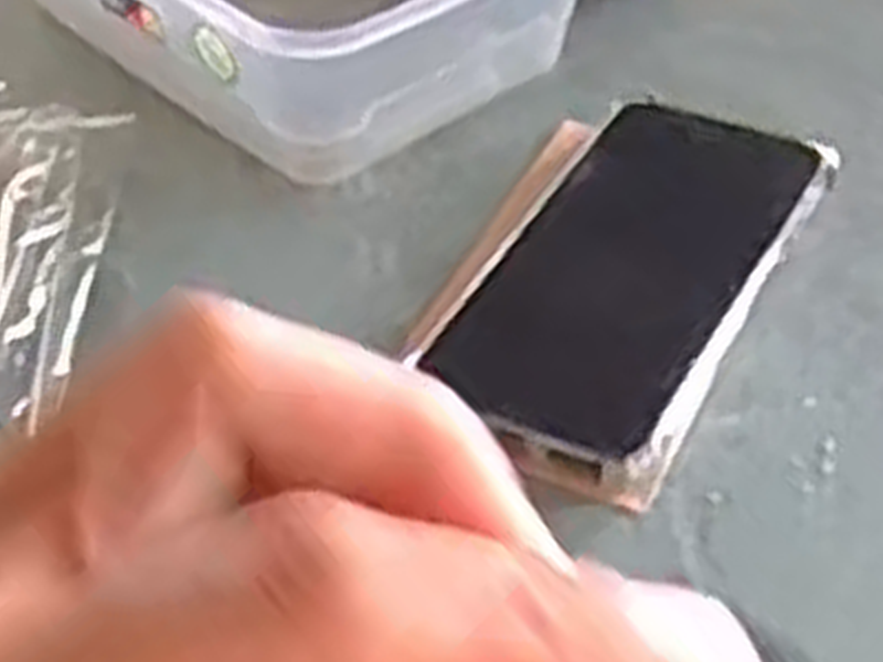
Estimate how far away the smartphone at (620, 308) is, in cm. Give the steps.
Edges: (726, 120), (525, 476)
Actual span parallel to the image plane ≈ 12.9 cm
Apparent span = sqrt((726 - 525)^2 + (476 - 120)^2) = 409 px
Focal length ≈ 1690 px
Depth = focal length * actual span / apparent span = 1690 * 12.9 / 409 = 53.3 cm
